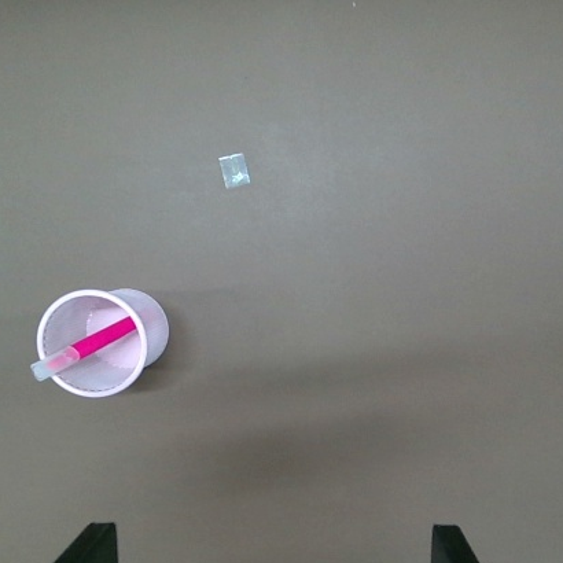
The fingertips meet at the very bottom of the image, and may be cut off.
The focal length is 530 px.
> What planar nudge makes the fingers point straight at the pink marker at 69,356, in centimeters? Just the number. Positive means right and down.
-19.0, -2.1
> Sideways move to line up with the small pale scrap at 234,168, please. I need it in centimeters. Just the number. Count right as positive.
-6.4
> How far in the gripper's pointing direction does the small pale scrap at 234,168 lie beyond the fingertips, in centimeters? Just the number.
36.4
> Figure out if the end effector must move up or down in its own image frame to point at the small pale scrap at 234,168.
up
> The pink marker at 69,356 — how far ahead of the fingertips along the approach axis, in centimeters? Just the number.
27.8
